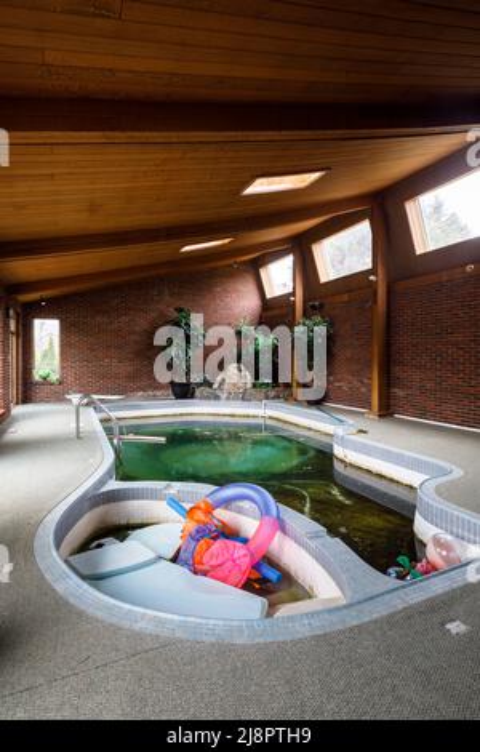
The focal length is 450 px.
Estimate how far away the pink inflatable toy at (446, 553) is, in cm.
321.3
